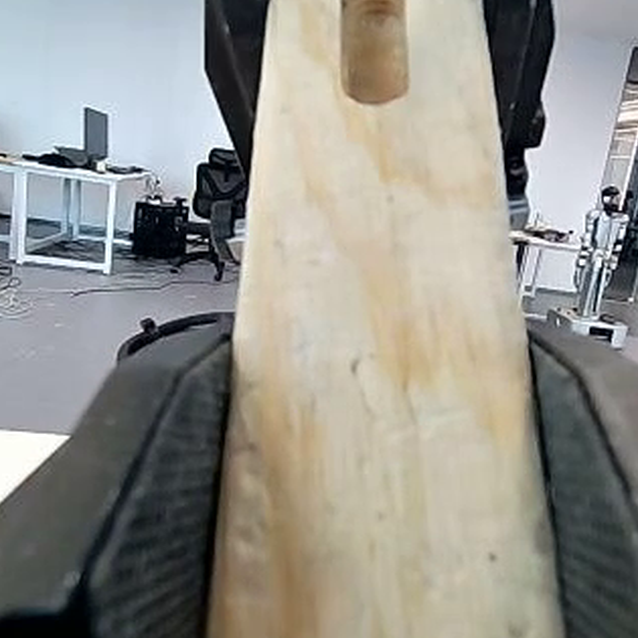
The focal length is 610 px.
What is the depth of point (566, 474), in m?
0.070
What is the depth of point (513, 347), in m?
0.081
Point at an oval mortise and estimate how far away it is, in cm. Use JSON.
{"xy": [375, 49], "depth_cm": 10.4}
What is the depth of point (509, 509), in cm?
7.3
